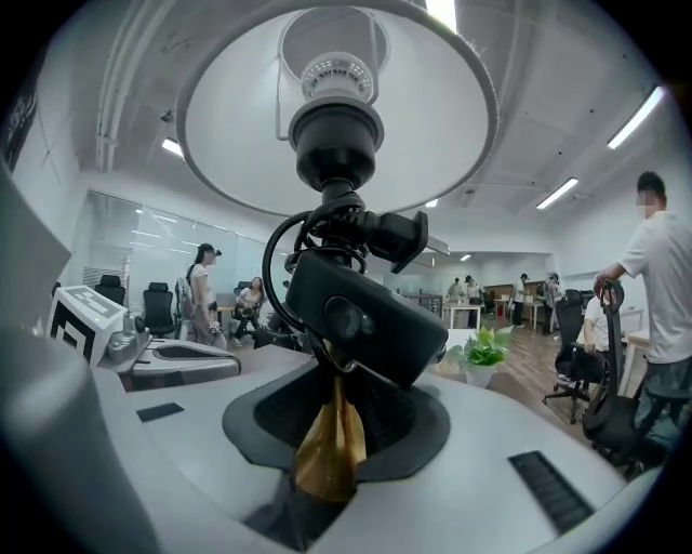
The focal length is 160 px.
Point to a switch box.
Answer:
(362, 315)

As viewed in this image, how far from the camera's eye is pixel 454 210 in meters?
3.687

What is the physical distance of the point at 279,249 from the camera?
425.3 centimetres

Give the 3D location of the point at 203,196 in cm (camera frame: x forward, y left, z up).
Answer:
(249.4, 283.7, 162.8)

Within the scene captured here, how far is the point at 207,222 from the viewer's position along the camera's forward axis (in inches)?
104.08

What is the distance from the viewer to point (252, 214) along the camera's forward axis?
3.626 m

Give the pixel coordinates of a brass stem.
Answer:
(330, 445)

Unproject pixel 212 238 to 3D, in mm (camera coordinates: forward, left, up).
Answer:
(2771, 2702, 790)

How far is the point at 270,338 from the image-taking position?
1341 millimetres

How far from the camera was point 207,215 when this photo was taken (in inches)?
103.25

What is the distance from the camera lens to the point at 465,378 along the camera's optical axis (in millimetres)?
489

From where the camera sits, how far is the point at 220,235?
2926 mm
